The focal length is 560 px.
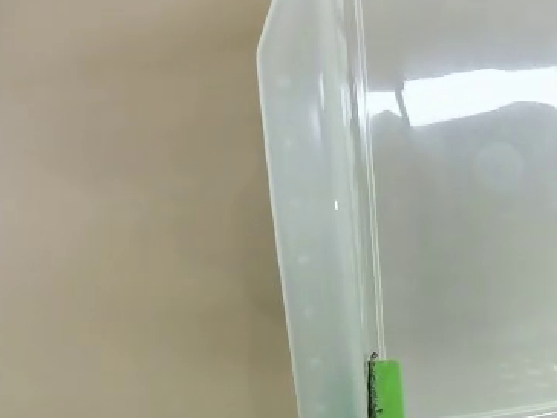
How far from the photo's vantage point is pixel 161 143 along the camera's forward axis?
0.642ft

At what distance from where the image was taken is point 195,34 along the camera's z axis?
0.18 meters

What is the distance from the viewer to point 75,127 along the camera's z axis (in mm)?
200

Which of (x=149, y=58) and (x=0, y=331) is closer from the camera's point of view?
(x=149, y=58)

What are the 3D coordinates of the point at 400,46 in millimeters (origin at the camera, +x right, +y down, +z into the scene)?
(40, -55, 179)

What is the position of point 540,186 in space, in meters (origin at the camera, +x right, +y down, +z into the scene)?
(0.094, -0.009, 0.184)

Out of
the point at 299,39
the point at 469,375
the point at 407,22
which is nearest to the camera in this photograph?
the point at 299,39

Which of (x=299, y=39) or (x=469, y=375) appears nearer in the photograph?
(x=299, y=39)

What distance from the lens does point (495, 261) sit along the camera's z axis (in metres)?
0.19

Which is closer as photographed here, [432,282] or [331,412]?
[331,412]

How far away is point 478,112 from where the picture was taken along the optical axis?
0.18m

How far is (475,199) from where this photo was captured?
18.9 cm

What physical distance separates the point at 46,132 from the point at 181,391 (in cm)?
11.7

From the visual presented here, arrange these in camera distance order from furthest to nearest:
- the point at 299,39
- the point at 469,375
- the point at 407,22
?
the point at 469,375 > the point at 407,22 > the point at 299,39

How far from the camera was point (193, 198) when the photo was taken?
0.20 m

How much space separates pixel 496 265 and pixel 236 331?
0.10m

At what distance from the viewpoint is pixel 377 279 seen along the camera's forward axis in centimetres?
19.9

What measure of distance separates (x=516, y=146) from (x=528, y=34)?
40 mm

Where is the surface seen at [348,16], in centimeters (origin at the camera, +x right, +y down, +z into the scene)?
(2.2, -6.5, 17.8)

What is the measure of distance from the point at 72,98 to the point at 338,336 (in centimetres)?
14.9

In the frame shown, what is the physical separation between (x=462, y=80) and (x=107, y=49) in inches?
4.97

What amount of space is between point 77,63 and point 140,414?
0.15 meters

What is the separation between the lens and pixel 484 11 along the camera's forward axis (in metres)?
0.17
